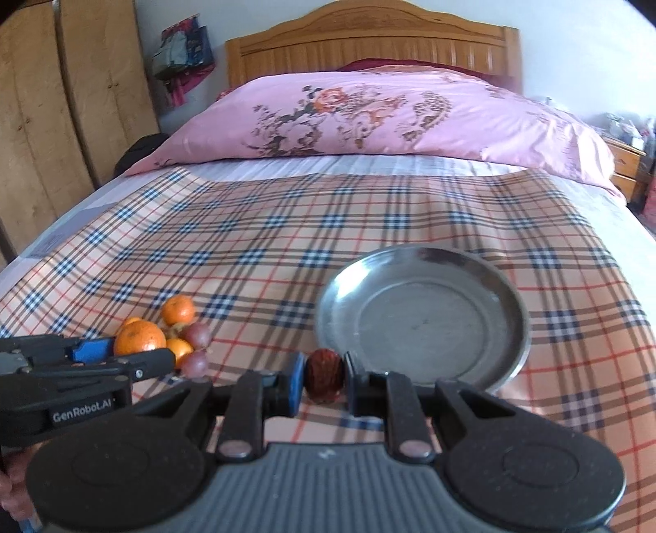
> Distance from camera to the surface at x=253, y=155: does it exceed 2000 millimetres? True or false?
false
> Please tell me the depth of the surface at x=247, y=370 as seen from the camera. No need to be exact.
about 282 millimetres
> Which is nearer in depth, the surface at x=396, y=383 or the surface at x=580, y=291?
the surface at x=396, y=383
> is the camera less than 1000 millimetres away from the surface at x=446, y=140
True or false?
true
